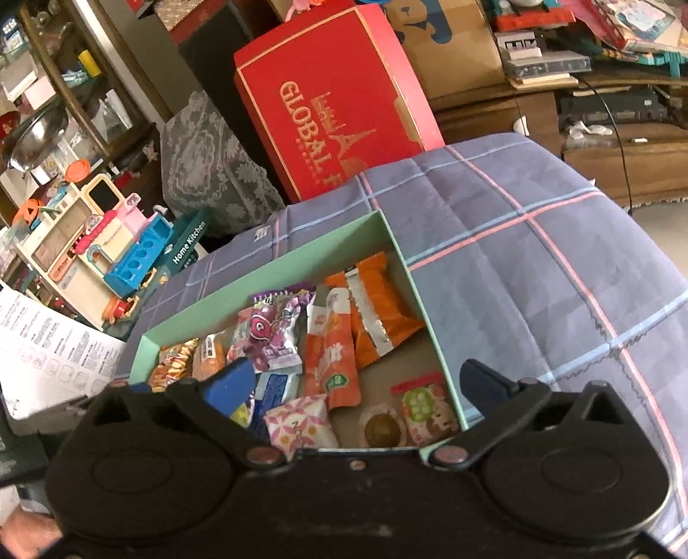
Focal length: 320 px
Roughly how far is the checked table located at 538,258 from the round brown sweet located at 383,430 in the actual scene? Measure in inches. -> 8.2 inches
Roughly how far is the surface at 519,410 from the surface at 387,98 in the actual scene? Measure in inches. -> 23.5 inches
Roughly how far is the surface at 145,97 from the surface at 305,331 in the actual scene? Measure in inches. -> 56.9 inches
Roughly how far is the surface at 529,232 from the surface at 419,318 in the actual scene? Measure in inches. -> 5.9 inches
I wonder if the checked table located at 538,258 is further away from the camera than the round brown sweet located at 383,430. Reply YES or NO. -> YES
